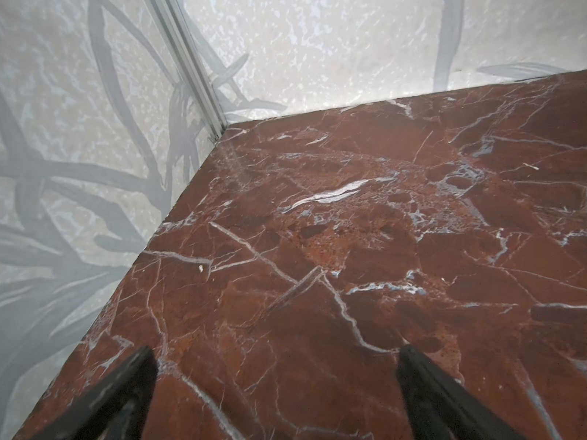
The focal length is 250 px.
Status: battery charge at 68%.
How far does the camera sit from the surface at (x=138, y=258)? (in inches) Leave out the unit.

11.2

Estimate how far from the lens the red marble table at (x=383, y=228) is. (in inches) Leave out the unit.

9.2

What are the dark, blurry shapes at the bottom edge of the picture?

The gripper's fingers.

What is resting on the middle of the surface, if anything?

Nothing, it looks empty.

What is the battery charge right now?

68%

Estimate depth: the surface at (x=367, y=274). (in inches) Leave out the unit.

8.2

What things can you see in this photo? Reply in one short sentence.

A reddish-brown marble-patterned surface, pale walls with a grey plant-like pattern, a metallic strip in the corner, and two dark gripper fingers.

